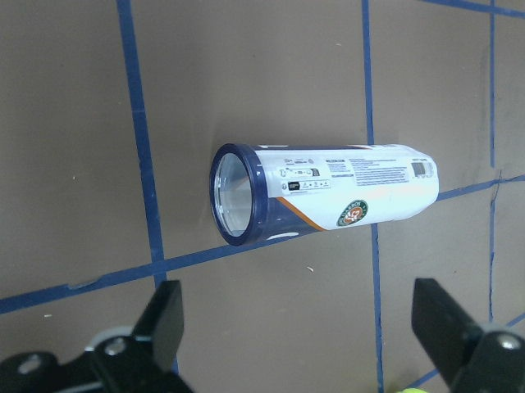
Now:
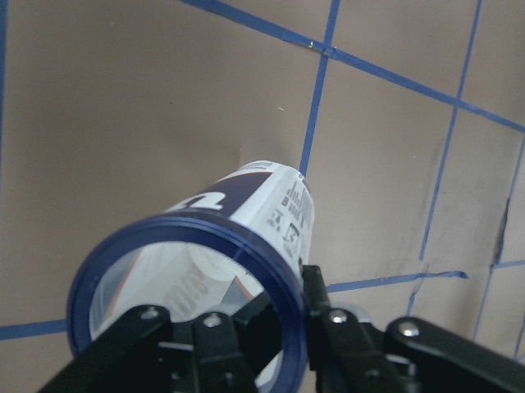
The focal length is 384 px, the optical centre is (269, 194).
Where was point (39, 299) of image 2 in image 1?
[194, 233]
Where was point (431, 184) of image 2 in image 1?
[485, 92]
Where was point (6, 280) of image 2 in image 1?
[169, 219]
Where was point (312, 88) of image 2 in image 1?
[361, 23]
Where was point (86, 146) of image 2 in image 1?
[202, 104]
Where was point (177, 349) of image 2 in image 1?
on the gripper
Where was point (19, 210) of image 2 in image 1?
[168, 162]
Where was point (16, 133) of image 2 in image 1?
[154, 101]
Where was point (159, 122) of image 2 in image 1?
[249, 75]
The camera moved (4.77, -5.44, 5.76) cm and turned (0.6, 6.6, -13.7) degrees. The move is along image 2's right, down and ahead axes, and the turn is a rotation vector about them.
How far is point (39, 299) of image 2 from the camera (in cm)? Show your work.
Same point in image 1: (194, 233)
Lens distortion: small
Without the rotation = (194, 233) rotated by (-0.6, -6.6, 13.7) degrees = (139, 213)
Shift in x = 139 - 39 = 100 px
Pixels from centre = 139 - 269 = -130 px
Depth = (focal length * move right - pixels from centre * move ahead) / shift = (384 * 4.77 - (-130) * 5.76) / 100 = (1831.68 - (-748.8)) / 100 = 2580.48 / 100 = 25.8 cm
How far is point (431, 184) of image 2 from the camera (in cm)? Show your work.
Same point in image 1: (485, 92)
Lens distortion: small
Without the rotation = (485, 92) rotated by (-0.6, -6.6, 13.7) degrees = (446, 148)
Shift in y = 148 - 184 = -36 px
Pixels from centre = 148 - 194 = -46 px
Depth = (focal length * move down - pixels from centre * move ahead) / shift = (384 * (-5.44) - (-46) * 5.76) / (-36) = (-2088.96 - (-264.96)) / (-36) = -1824 / (-36) = 50.7 cm
